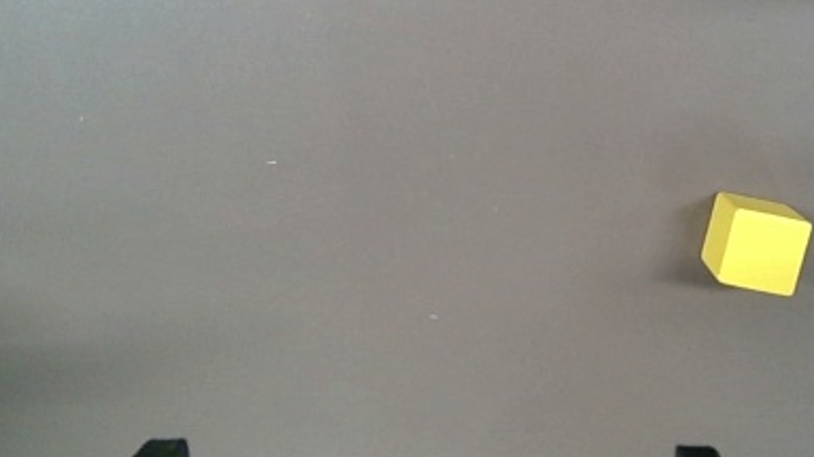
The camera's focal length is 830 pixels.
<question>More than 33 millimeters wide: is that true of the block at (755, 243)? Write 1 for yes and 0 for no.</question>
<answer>1</answer>
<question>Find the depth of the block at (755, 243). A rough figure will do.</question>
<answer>511 millimeters.</answer>
